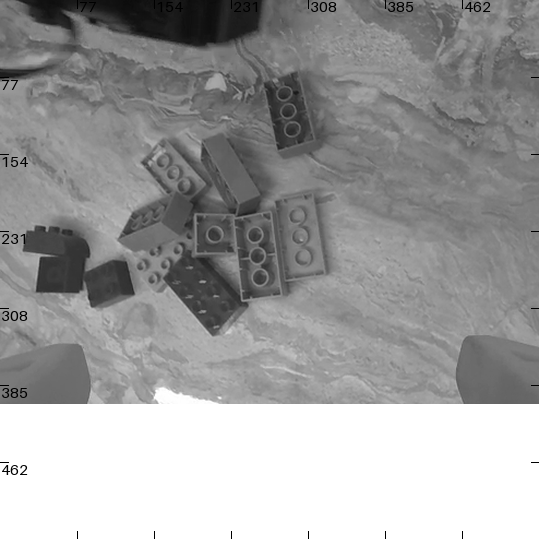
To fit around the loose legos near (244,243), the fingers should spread 0.031 m.
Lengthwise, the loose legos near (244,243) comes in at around 0.064 m.
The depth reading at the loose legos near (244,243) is 0.332 m.
